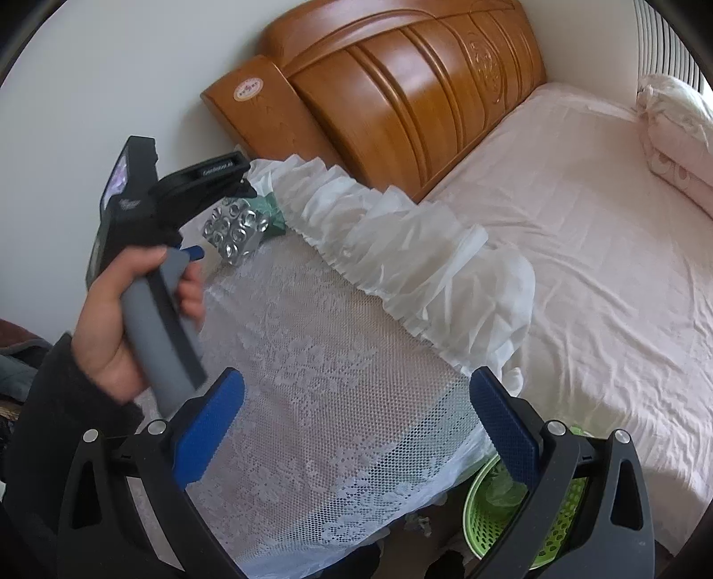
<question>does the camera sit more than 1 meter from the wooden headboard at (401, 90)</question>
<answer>no</answer>
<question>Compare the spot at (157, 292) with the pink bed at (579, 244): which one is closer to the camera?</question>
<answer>The spot at (157, 292) is nearer the lens.</answer>
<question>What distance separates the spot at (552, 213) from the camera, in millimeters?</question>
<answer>It's about 526 millimeters away.</answer>
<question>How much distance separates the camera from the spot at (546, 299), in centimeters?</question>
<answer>45 centimeters from the camera.</answer>
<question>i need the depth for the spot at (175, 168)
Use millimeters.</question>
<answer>About 439 millimeters.</answer>
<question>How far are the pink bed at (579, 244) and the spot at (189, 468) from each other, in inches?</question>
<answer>Around 28 inches.</answer>
